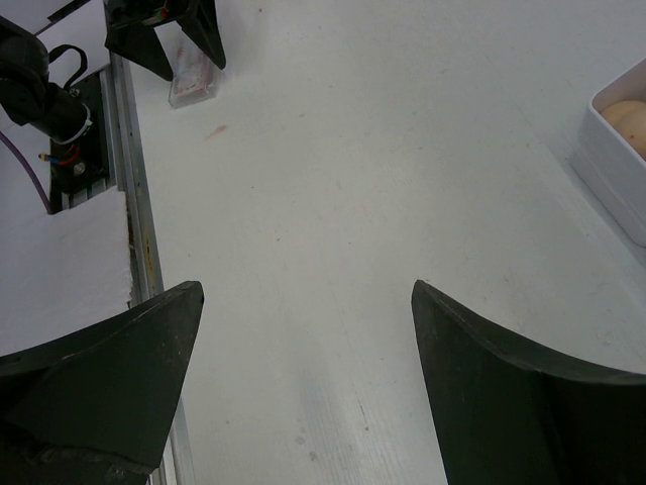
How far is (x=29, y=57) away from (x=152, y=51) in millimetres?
133

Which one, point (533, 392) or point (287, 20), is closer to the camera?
point (533, 392)

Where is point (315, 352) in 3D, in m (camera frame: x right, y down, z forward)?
(-0.007, 0.087, 0.334)

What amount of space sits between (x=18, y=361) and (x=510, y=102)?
39.0 cm

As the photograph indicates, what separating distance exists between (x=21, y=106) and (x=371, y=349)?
485mm

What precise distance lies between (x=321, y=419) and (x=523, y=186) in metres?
0.250

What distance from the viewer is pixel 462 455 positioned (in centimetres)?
9.8

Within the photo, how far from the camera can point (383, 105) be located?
39.9 cm

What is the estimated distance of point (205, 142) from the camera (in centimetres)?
46.5

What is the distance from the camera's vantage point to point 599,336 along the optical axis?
0.270 meters

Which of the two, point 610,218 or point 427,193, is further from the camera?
point 427,193

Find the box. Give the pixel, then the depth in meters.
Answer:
[606, 162], 0.266 meters

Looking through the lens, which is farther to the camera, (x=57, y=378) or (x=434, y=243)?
(x=434, y=243)

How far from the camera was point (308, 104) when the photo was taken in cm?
43.2

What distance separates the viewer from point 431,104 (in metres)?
0.380

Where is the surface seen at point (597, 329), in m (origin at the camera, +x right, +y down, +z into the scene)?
(0.191, 0.057, 0.272)

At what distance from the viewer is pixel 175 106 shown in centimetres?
50.5

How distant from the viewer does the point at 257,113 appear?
45.3 centimetres
